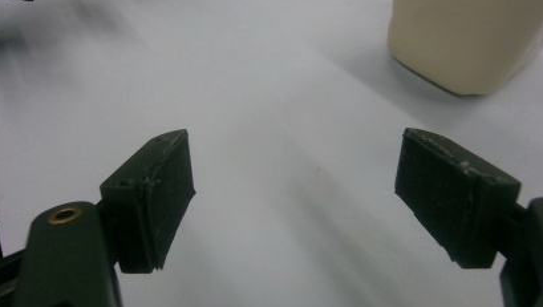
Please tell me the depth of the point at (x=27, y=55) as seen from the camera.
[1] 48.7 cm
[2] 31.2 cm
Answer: [2] 31.2 cm
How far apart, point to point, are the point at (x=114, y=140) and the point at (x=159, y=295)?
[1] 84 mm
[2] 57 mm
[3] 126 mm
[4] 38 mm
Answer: [3] 126 mm
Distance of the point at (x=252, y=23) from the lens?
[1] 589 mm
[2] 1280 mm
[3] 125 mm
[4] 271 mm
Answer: [4] 271 mm
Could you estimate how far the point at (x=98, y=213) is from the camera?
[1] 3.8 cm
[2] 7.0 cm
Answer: [2] 7.0 cm
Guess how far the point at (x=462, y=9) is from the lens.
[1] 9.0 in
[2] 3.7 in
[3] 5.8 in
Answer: [3] 5.8 in
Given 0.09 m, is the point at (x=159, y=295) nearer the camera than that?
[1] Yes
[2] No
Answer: [2] No
